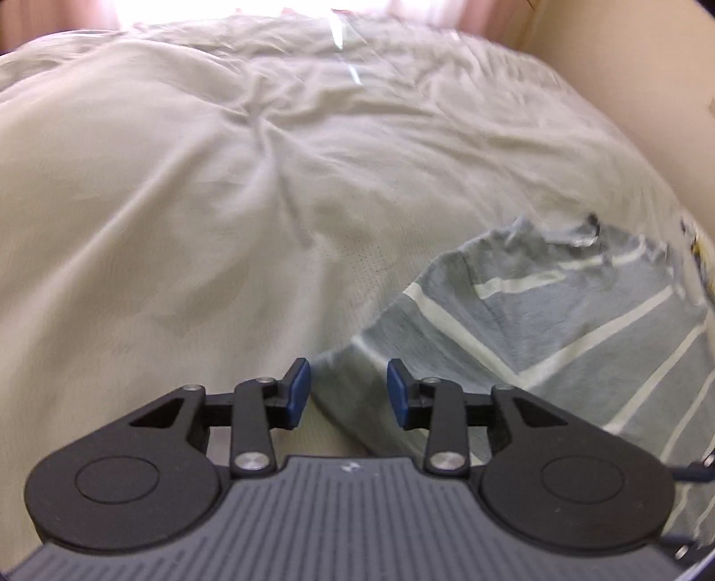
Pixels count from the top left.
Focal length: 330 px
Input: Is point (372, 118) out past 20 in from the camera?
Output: No.
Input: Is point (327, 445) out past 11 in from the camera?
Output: No.
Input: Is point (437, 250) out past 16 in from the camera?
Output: No.
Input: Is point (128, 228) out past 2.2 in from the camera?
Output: Yes.
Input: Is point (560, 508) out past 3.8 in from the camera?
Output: No.
